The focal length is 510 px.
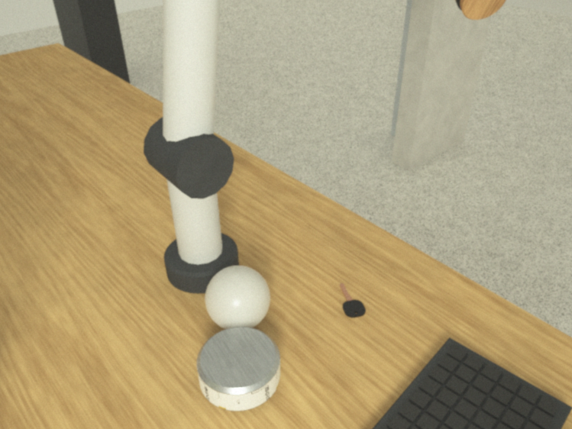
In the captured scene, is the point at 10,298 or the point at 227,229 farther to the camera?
the point at 227,229

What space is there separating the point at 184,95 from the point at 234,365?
0.907 feet

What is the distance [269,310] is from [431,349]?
0.191 meters

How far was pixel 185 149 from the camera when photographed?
0.527 meters

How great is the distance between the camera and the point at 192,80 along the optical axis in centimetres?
50.9

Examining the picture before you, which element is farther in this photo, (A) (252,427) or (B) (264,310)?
(B) (264,310)

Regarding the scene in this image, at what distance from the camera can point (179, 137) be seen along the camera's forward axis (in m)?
0.539

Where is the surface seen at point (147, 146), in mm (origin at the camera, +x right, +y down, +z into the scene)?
(-157, -76, 575)

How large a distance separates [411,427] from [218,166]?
1.074ft

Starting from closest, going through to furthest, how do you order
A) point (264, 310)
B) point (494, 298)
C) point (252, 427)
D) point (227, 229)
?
point (252, 427) → point (264, 310) → point (494, 298) → point (227, 229)

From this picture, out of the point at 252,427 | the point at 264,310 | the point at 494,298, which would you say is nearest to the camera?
the point at 252,427

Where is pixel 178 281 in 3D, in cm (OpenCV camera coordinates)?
(-13.4, 8.3, 63.4)

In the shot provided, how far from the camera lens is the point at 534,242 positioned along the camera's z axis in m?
1.850

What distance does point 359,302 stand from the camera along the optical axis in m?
0.624

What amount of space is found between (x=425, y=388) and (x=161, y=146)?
0.371 metres

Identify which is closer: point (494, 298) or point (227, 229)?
point (494, 298)

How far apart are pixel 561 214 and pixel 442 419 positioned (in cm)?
178.3

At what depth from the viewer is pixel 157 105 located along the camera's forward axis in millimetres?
1126

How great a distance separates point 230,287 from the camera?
0.551 m

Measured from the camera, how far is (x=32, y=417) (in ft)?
1.647

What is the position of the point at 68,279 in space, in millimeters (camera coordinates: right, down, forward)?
(-284, 85, 665)

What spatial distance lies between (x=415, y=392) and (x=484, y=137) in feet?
7.435

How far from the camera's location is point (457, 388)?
50.8cm
